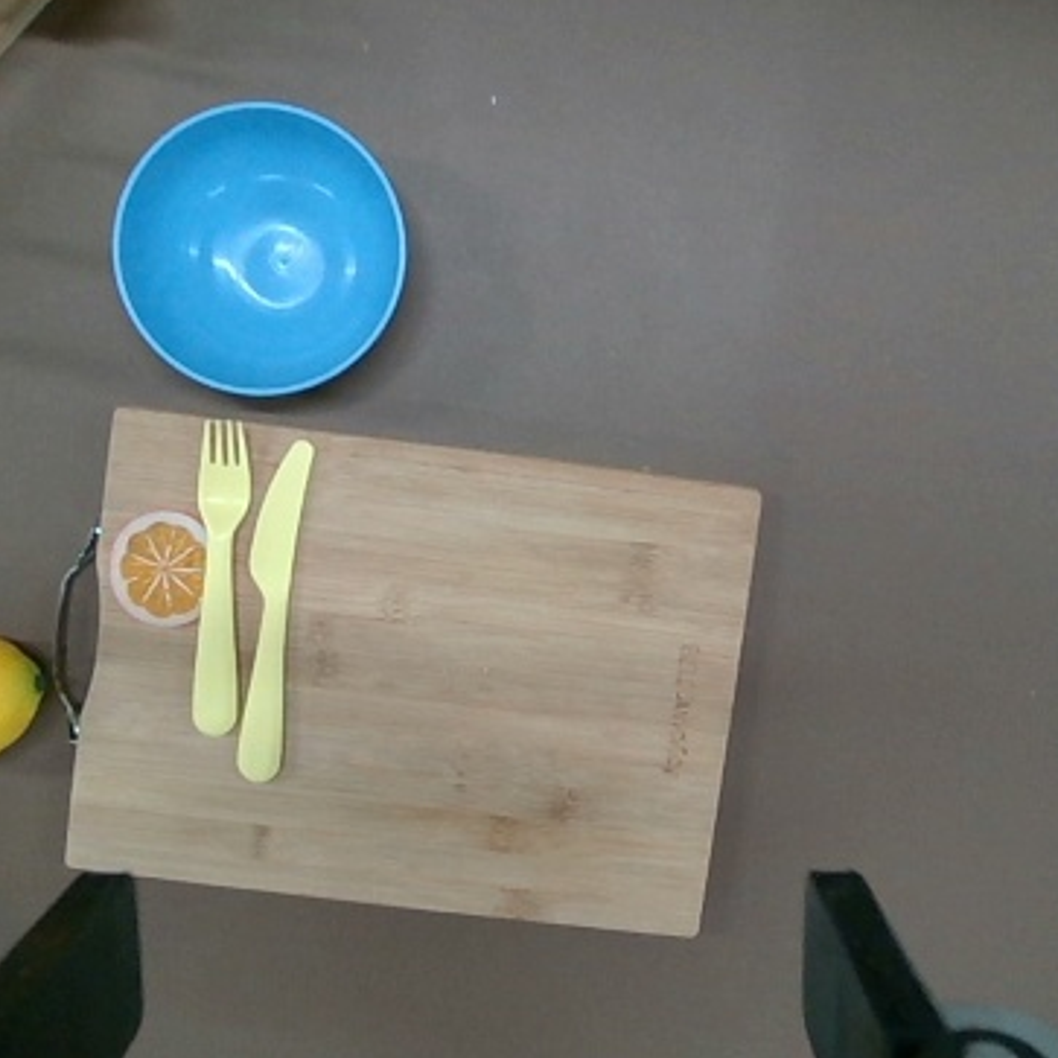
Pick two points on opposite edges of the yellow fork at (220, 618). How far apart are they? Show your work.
Real size ≈ 15.9 cm
Opposite edges: (217, 736), (226, 421)
Size in pixels = √((226 − 217)² + (736 − 421)²) = 315 px
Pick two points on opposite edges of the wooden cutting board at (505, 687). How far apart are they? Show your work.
Real size ≈ 32.4 cm
Opposite edges: (101, 637), (731, 715)
Size in pixels = √((731 − 101)² + (715 − 637)²) = 635 px
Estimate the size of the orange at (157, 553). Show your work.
Real size ≈ 5.7 cm
Opposite edges: (157, 511), (157, 625)
Size in pixels = 625 − 511 = 114 px
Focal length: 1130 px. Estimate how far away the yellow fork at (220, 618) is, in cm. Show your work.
Depth = focal length × real size ÷ size in pixels = 1130 × 15.9 ÷ 315 = 57.0 cm
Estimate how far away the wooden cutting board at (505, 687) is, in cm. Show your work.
Depth = focal length × real size ÷ size in pixels = 1130 × 32.4 ÷ 635 = 57.7 cm
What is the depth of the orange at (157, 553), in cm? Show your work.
Depth = focal length × real size ÷ size in pixels = 1130 × 5.7 ÷ 114 = 56.5 cm
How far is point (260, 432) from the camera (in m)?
0.56
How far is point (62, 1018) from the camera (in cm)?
12.7
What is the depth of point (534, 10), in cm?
57.2
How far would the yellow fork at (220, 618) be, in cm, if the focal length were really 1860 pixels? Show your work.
Depth = focal length × real size ÷ size in pixels = 1860 × 15.9 ÷ 315 = 93.9 cm
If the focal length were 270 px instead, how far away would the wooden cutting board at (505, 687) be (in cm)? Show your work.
Depth = focal length × real size ÷ size in pixels = 270 × 32.4 ÷ 635 = 13.8 cm
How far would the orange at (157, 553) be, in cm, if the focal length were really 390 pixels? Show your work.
Depth = focal length × real size ÷ size in pixels = 390 × 5.7 ÷ 114 = 19.5 cm
